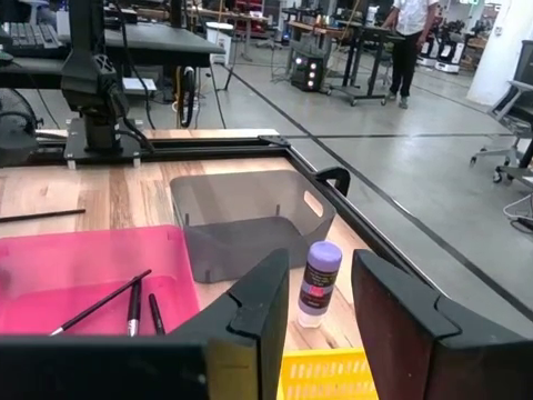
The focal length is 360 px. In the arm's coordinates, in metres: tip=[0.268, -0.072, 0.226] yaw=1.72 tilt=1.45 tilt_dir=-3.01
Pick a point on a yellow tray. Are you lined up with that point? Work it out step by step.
Yellow tray: pixel (323, 373)
Going straight down, the gripper lands: below the image
Gap right in the image ≈ 0.050 m
Gap up in the image ≈ 0.120 m
Image right, in the arm's axes = (cos(yaw), sin(yaw)) = (cos(1.72), sin(1.72)) = (-0.149, 0.989)
Image up, in the arm's axes = (-sin(yaw), cos(yaw)) = (-0.989, -0.149)
Move = gap right · image right + gap up · image up = 0.050 · (-0.149, 0.989) + 0.120 · (-0.989, -0.149) = (-0.126, 0.032) m
New position = tip + move = (0.268, -0.072) + (-0.126, 0.032) = (0.142, -0.040) m
Distance to move = √((-0.126)² + 0.032²) = 0.130 m
Lined up (within 0.02 m)? 0.130 ≥ 0.02, so no
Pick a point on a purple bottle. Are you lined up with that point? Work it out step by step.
Purple bottle: pixel (325, 253)
Going straight down, the gripper lands: below the image
Gap right in the image ≈ 0.048 m
Gap up in the image ≈ 0.205 m
Image right, in the arm's axes = (cos(yaw), sin(yaw)) = (cos(1.72), sin(1.72)) = (-0.149, 0.989)
Image up, in the arm's axes = (-sin(yaw), cos(yaw)) = (-0.989, -0.149)
Move = gap right · image right + gap up · image up = 0.048 · (-0.149, 0.989) + 0.205 · (-0.989, -0.149) = (-0.210, 0.017) m
New position = tip + move = (0.268, -0.072) + (-0.210, 0.017) = (0.058, -0.055) m
Distance to move = √((-0.210)² + 0.017²) = 0.211 m
Lined up (within 0.02 m)? 0.211 ≥ 0.02, so no
